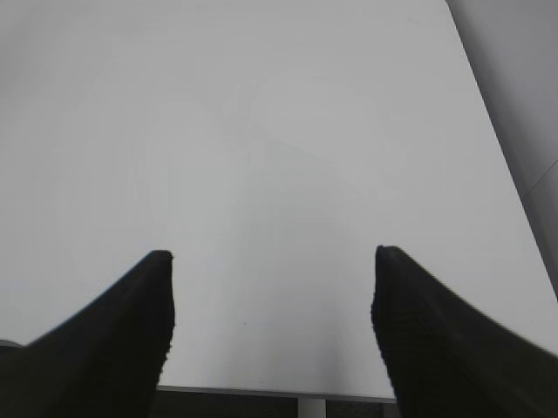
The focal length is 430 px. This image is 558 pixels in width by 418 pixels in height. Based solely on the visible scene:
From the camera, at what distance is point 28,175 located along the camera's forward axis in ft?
1.309

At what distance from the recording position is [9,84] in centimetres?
46.6

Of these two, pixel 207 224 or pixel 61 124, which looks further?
pixel 61 124

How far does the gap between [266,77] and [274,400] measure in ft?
1.141

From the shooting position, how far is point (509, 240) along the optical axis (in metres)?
0.402

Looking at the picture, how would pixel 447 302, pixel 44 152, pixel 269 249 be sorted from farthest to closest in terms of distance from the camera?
pixel 44 152 → pixel 269 249 → pixel 447 302

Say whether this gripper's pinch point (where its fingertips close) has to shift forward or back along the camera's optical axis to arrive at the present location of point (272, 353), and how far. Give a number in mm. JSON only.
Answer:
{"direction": "forward", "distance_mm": 204}

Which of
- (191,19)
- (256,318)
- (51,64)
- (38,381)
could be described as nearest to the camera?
(38,381)

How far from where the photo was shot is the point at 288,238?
1.259 feet

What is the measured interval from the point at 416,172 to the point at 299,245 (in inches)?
6.01

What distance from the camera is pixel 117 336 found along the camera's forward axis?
8.0 cm

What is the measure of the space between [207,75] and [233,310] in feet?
0.941

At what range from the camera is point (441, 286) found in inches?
3.78

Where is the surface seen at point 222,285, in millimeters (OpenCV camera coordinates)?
(-48, 76, 353)

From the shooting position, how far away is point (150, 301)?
98 mm

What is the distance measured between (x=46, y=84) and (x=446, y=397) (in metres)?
0.512

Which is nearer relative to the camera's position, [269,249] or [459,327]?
[459,327]

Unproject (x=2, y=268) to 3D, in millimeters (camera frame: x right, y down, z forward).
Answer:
(-223, 60, 345)

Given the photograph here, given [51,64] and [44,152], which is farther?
[51,64]

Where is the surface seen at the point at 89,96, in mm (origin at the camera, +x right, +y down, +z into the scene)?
(-207, -105, 466)

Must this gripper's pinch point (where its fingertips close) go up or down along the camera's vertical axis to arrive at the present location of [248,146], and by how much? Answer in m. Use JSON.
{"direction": "up", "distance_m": 0.074}

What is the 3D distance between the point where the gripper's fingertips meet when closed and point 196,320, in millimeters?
235

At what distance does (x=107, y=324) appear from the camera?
0.081m

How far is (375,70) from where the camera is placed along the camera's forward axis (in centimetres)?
53.6

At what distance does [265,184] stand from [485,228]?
0.213m

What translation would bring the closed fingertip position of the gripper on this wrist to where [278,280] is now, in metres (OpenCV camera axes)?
(-0.001, 0.048, 0.238)

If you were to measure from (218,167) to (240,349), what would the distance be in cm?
17.7
